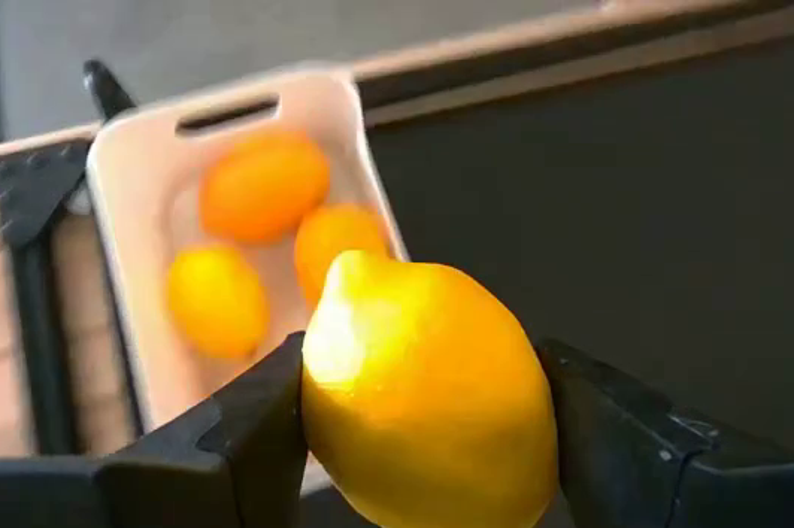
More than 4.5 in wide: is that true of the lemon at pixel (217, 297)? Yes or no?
No.
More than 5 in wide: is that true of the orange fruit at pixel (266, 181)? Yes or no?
No.
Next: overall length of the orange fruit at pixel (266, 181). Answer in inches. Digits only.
3.0
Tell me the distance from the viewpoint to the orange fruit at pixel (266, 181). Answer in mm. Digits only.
265
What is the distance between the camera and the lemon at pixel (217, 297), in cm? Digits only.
25.5
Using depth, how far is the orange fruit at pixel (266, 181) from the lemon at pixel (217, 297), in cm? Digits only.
6.8
